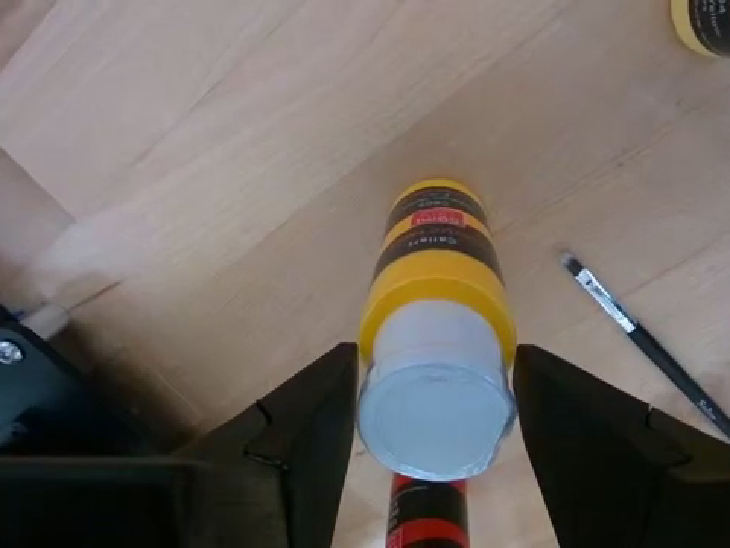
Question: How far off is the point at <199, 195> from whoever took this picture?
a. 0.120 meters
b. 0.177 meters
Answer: b

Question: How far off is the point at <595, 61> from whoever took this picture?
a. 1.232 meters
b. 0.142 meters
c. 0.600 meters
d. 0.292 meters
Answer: b

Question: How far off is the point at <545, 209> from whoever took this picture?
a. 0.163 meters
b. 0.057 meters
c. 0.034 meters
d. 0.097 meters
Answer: a

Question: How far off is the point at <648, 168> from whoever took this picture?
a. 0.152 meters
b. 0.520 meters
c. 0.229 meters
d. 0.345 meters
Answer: a

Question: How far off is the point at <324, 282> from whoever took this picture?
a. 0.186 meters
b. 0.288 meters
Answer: a

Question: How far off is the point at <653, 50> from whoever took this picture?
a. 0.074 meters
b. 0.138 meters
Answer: b

